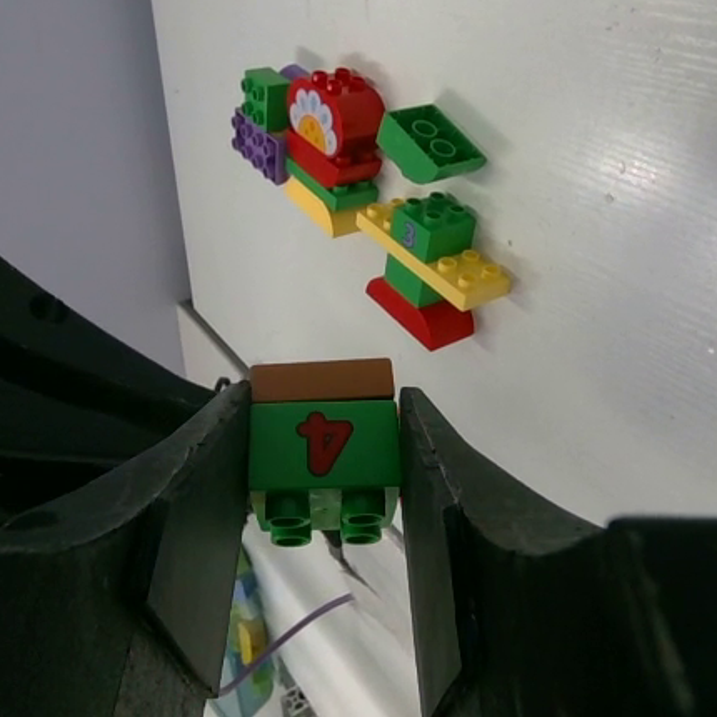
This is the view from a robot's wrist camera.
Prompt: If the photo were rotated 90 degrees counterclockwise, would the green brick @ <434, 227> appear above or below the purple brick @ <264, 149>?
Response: Above

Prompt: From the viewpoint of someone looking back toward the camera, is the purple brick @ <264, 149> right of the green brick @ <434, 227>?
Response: Yes

